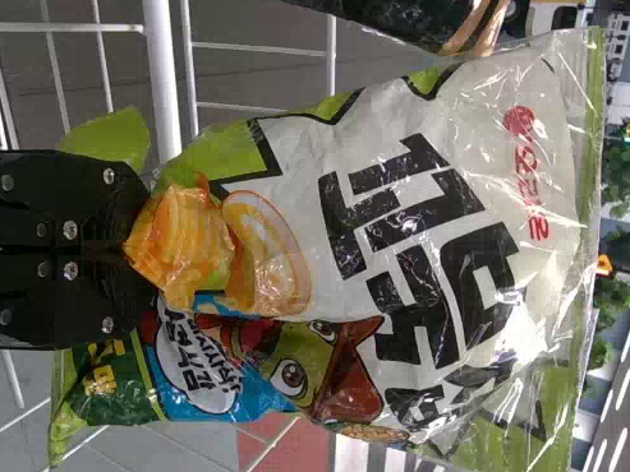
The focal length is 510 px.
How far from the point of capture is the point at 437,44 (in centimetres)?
17.5

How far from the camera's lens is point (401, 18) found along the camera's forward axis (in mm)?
169

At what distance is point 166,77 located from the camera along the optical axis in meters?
0.26

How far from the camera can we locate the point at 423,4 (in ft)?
0.54

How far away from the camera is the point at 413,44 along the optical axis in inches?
7.02

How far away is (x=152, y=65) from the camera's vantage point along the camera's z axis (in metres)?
0.25
